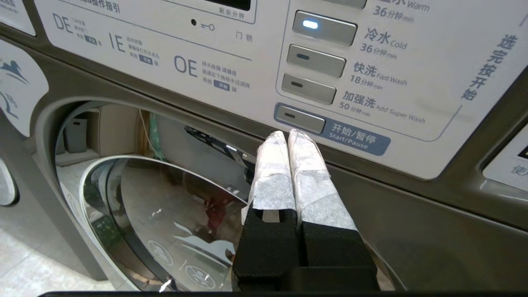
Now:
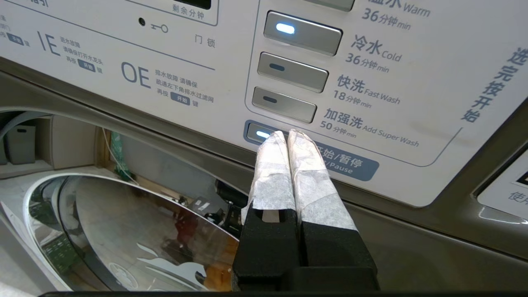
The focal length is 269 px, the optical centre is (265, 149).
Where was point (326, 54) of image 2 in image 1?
[344, 44]
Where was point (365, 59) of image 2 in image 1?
[376, 48]
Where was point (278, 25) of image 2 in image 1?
[304, 22]
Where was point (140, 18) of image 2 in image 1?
[192, 19]
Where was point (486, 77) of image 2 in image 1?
[478, 60]
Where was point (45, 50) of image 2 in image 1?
[113, 48]
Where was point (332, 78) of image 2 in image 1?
[349, 65]
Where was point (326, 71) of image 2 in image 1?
[343, 59]
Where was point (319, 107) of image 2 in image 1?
[338, 89]
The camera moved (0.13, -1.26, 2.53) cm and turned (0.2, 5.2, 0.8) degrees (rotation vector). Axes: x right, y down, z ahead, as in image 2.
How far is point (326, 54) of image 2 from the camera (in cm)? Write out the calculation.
Same point in image 1: (344, 44)
Lens distortion: small
Without the rotation = (344, 44) rotated by (-0.2, -5.2, -0.8) degrees = (317, 46)
Parallax in x = 317 − 326 = -9 px, too small to triangulate
Estimated depth ≈ 10.0 cm
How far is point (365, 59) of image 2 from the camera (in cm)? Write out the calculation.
Same point in image 1: (376, 48)
Lens distortion: small
Without the rotation = (376, 48) rotated by (-0.2, -5.2, -0.8) degrees = (347, 51)
Parallax in x = 347 − 365 = -18 px
Pixels from centre = 347 − 265 = 82 px
Depth = (focal length × move right − pixels from centre × move ahead) / parallax = (269 × 0.13 − 82 × 2.53) / (-18) = (34.97 − 207.46) / (-18) = -172.49 / (-18) = 9.6 cm
